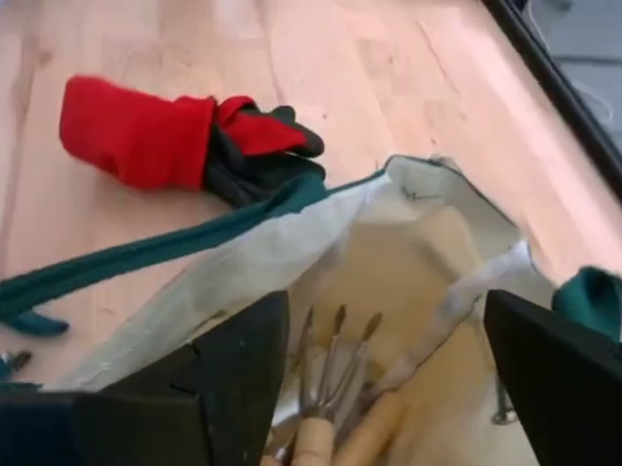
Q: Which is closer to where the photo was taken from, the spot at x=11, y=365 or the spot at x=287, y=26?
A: Should be the spot at x=11, y=365.
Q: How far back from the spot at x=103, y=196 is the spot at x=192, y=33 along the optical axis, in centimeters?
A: 10.5 cm farther.
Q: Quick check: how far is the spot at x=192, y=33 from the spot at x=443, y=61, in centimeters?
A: I get 25.6 cm.
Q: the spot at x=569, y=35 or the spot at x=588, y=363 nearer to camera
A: Looks like the spot at x=588, y=363.
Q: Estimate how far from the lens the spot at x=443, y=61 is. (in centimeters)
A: 44.1 cm or so.
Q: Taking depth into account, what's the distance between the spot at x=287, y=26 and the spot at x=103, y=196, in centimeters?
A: roughly 25.7 cm
